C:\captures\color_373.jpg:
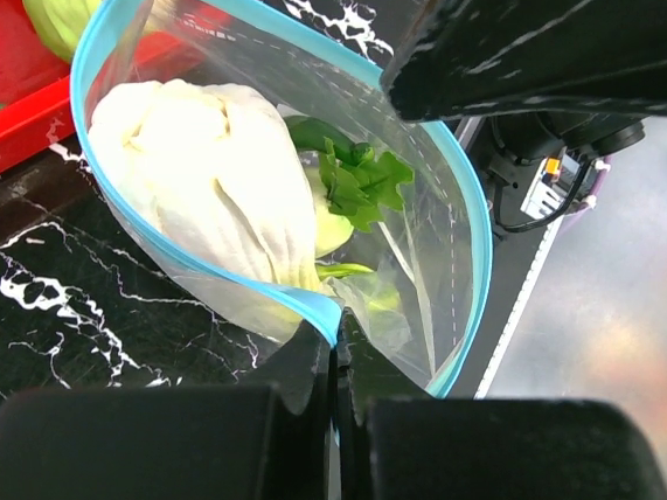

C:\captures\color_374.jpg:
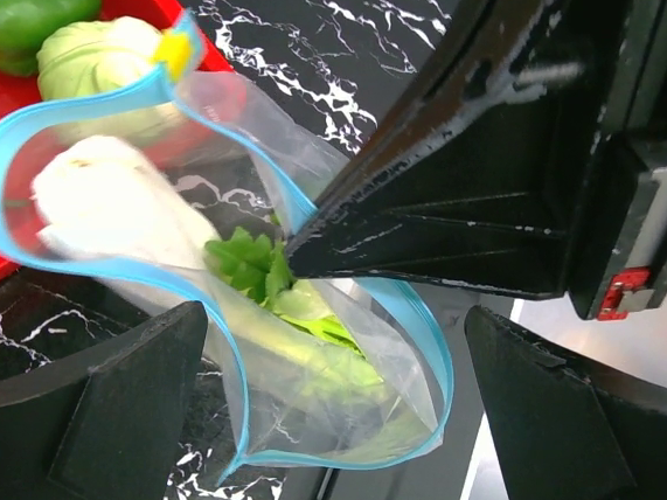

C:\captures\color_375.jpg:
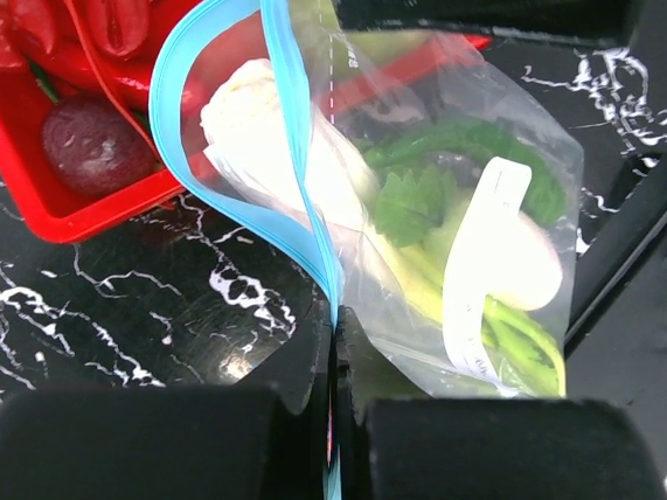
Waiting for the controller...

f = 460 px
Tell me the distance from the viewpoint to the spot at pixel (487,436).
approximately 3.2 cm
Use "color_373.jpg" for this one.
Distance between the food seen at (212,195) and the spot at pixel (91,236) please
approximately 26.1 cm
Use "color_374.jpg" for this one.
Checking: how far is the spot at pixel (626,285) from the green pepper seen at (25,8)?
approximately 36.0 cm
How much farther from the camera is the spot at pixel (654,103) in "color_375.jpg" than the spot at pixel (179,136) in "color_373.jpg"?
23.1 cm
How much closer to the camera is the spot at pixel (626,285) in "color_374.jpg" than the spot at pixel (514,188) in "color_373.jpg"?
31.0 cm
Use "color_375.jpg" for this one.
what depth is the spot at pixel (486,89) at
approximately 33.2 cm
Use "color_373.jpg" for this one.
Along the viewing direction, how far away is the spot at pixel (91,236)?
approximately 33.0 cm
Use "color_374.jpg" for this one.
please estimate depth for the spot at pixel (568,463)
approximately 8.3 cm
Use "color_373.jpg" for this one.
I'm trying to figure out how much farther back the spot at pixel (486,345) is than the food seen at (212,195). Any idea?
approximately 28.4 cm
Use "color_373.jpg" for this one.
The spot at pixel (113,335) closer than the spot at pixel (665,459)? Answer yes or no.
yes
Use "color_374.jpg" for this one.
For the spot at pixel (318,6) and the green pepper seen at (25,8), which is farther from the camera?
the spot at pixel (318,6)
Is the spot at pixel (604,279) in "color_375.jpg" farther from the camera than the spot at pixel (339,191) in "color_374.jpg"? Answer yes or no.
yes
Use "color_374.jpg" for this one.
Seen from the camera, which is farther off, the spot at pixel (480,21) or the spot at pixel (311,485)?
the spot at pixel (311,485)
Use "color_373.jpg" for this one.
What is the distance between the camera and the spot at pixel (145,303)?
approximately 33.4 cm
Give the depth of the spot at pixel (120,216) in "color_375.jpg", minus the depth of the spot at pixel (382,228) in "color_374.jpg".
12.2 cm
